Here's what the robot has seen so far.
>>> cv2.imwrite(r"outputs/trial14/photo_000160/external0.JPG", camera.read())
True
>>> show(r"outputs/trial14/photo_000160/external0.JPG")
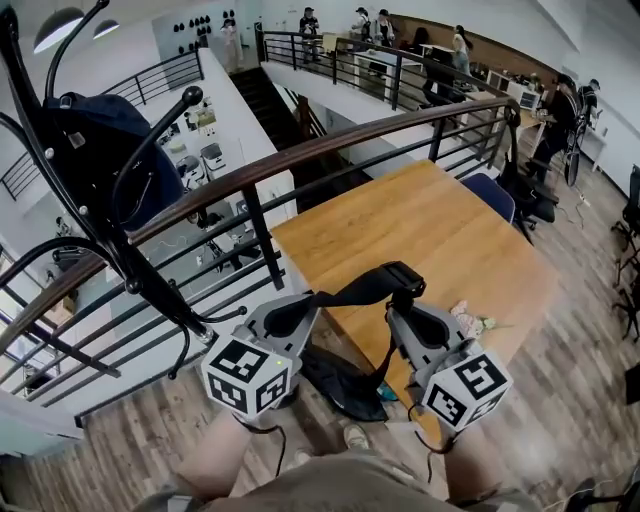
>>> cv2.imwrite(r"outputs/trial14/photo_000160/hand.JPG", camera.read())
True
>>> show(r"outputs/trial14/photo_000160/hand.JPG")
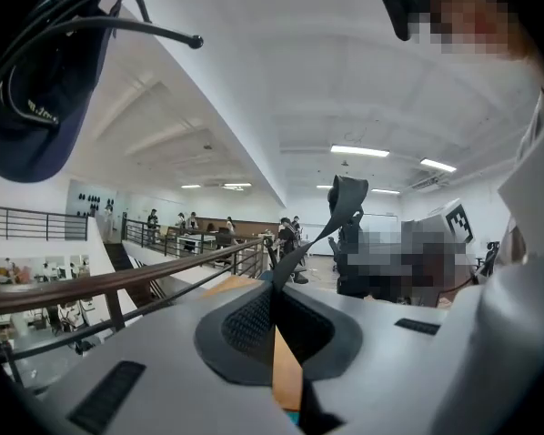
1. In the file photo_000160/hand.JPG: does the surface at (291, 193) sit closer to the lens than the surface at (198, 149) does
no
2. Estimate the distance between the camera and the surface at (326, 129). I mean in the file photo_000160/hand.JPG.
approx. 2.54 meters
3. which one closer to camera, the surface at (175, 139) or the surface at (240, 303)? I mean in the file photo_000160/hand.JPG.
the surface at (240, 303)
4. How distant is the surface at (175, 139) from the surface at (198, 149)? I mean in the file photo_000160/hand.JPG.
approx. 0.67 meters
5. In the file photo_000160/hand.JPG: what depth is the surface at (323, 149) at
approx. 3.15 meters
